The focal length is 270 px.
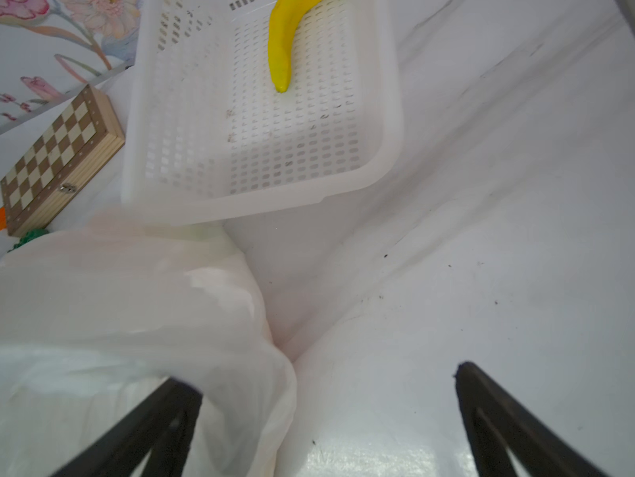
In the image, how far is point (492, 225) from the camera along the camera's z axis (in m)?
0.239

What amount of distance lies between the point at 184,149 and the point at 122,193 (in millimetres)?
79

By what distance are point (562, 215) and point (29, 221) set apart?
2.367ft

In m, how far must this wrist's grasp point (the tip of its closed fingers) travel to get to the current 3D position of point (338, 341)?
0.185

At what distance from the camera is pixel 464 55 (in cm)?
27.0

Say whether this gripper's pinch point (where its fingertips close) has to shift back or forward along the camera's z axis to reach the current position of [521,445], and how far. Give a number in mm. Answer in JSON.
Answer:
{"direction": "back", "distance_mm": 31}

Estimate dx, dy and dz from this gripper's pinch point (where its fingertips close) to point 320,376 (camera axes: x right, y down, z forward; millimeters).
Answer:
(2, 83, 177)

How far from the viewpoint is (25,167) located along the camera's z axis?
471 millimetres

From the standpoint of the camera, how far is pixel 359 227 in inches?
11.14

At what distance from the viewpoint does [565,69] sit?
9.29 inches

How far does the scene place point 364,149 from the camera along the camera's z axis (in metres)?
0.289

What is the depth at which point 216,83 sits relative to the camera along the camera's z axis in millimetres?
357

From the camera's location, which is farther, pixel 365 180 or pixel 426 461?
pixel 426 461

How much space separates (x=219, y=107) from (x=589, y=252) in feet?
1.386

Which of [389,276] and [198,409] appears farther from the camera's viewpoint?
[389,276]

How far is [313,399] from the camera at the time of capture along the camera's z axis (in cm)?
27.3

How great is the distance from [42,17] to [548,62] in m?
0.718

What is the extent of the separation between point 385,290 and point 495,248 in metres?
0.106

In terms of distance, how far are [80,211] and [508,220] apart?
1.973ft

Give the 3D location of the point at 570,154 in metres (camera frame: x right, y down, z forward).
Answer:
(0.225, -0.070, 0.226)

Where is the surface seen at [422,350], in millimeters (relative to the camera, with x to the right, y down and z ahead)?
(96, 96, 246)

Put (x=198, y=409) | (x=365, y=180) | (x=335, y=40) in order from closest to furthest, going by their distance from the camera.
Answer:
(x=198, y=409)
(x=365, y=180)
(x=335, y=40)

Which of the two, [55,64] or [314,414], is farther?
[55,64]

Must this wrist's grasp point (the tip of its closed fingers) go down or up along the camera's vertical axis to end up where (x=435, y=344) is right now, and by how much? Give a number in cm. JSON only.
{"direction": "down", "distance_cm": 4.4}

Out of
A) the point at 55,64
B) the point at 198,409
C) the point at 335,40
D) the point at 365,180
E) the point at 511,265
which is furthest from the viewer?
the point at 55,64

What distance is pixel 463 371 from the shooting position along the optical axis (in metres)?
0.092

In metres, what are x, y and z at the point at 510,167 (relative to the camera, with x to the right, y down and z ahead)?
(0.182, -0.063, 0.241)
